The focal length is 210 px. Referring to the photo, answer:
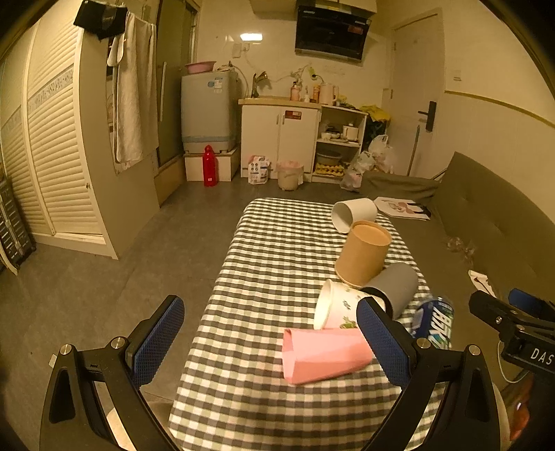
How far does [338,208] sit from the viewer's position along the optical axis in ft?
1.559

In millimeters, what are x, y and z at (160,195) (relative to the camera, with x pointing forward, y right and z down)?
(1572, -894, -349)

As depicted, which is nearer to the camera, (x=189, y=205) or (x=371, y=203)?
(x=371, y=203)

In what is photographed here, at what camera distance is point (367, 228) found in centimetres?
33.7

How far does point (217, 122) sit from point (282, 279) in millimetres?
1795

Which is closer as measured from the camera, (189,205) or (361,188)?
(361,188)

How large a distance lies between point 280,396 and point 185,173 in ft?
7.086

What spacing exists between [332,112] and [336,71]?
0.540 metres

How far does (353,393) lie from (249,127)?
203.9 cm

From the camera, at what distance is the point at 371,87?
1.755m

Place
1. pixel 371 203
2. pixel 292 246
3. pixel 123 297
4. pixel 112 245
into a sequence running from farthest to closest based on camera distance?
pixel 112 245, pixel 123 297, pixel 371 203, pixel 292 246

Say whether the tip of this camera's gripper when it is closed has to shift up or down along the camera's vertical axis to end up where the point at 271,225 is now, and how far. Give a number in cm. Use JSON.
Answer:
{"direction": "up", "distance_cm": 6.2}

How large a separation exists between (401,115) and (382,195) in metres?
1.176

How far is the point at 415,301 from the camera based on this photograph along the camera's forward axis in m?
0.305

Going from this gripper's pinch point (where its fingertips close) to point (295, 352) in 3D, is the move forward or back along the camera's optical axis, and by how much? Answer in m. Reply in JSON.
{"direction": "forward", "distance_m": 0.059}

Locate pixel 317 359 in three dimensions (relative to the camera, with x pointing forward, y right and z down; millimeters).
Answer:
(191, 50, 126)

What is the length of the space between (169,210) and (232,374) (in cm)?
154.4

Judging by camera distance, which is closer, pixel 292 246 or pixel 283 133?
pixel 292 246

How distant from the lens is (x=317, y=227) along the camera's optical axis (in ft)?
1.589

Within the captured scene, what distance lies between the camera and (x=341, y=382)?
0.670ft

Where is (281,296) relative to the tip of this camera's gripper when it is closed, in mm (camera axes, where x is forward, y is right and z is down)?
(187, 18, 55)

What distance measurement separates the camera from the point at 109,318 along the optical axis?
2.390 ft

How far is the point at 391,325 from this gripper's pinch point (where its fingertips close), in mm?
76

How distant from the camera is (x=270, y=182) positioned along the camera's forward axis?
80.22 inches

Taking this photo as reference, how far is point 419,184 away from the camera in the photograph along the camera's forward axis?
3.573ft

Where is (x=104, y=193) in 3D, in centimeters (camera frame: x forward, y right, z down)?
(86.8, -87.9, -23.7)

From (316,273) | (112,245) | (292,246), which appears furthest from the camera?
(112,245)
